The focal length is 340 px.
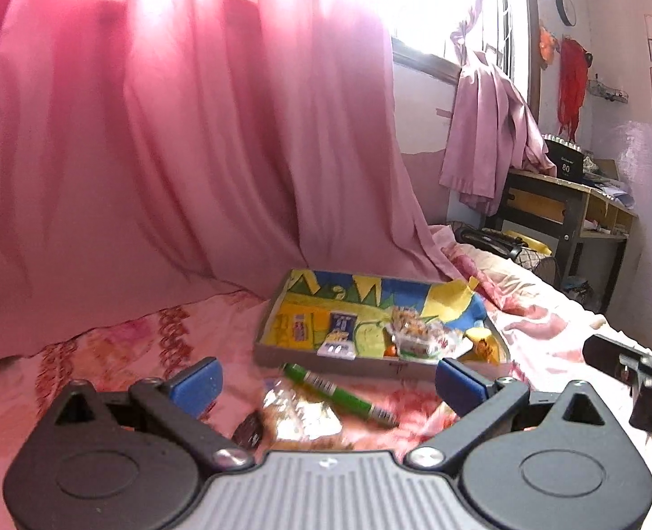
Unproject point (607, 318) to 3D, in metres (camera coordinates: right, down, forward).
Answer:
(1.680, 0.298, 1.445)

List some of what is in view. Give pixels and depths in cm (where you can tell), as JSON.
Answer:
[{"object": "pink curtain", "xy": [170, 147], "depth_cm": 47.7}, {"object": "green stick packet", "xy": [341, 393], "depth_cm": 34.2}, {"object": "clear wrapped snack", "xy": [302, 413]}, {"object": "shallow grey tray", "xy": [325, 362], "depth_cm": 39.7}, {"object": "small dark packet", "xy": [248, 428], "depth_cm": 29.9}]

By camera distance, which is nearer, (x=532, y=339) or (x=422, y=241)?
(x=532, y=339)

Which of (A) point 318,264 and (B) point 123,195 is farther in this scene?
(A) point 318,264

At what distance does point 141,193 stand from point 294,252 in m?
0.34

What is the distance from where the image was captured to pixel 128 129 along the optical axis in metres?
0.46

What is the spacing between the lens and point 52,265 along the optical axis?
0.42m

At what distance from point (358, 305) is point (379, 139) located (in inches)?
13.78

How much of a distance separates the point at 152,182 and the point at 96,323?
254 millimetres

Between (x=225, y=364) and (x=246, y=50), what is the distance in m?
0.57

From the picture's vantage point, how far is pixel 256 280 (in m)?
0.63

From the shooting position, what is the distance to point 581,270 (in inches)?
64.17

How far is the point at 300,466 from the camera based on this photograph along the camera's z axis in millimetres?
55

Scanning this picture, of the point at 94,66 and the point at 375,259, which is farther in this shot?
the point at 375,259

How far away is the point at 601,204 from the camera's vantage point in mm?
812

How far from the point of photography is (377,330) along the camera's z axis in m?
0.51

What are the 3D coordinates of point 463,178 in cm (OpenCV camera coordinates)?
(41.5, -26.4, 92.6)

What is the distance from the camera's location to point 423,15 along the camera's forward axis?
779mm
